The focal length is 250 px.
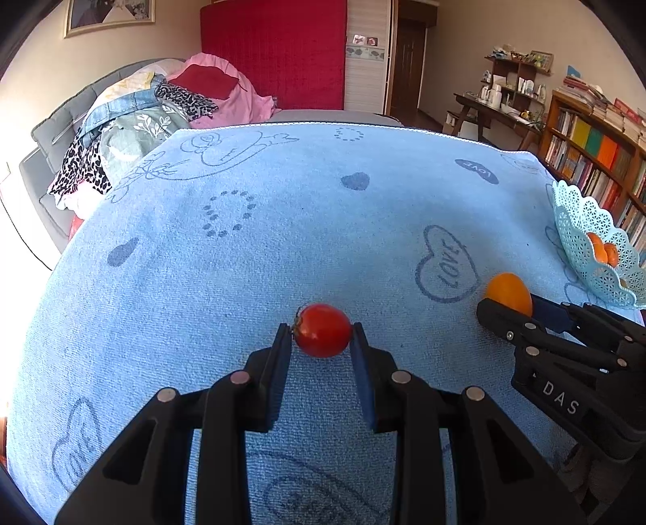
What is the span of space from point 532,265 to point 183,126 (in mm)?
1097

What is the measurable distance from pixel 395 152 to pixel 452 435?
33.8 centimetres

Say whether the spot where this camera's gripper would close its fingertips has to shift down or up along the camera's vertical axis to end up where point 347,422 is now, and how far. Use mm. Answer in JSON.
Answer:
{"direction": "down", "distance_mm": 43}

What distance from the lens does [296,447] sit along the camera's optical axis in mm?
97

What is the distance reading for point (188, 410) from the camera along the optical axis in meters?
0.065

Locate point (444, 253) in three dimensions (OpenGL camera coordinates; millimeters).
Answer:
(101, 11, -185)

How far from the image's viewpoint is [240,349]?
12.8 centimetres

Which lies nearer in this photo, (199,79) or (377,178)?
(377,178)

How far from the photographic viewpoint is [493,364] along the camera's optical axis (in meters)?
0.123

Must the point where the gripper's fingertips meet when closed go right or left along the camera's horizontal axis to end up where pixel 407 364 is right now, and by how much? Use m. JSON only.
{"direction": "right", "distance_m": 0.050}

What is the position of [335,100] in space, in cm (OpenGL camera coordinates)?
(17.5, 195.0, -244.0)

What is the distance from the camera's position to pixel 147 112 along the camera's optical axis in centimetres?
64.0

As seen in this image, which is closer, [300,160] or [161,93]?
[300,160]

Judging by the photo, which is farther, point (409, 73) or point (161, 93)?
point (409, 73)

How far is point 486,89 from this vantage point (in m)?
1.441

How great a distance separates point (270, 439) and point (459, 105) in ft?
12.981

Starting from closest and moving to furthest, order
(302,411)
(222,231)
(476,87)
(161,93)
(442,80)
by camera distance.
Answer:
1. (302,411)
2. (222,231)
3. (161,93)
4. (476,87)
5. (442,80)

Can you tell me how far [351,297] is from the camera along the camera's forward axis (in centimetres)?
15.6

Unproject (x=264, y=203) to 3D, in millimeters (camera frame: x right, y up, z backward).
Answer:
(-50, 57, -213)

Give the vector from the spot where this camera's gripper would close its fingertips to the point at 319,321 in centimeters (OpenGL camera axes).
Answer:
(0.0, 1.0, 2.0)

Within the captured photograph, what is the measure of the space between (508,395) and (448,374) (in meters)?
0.049

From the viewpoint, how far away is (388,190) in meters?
0.238

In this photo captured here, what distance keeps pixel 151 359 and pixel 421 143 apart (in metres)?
0.445

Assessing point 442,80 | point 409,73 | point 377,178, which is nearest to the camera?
point 377,178

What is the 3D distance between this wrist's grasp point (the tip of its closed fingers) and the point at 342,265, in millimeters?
57

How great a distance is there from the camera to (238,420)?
6.0 centimetres

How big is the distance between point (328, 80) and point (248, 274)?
2996 mm
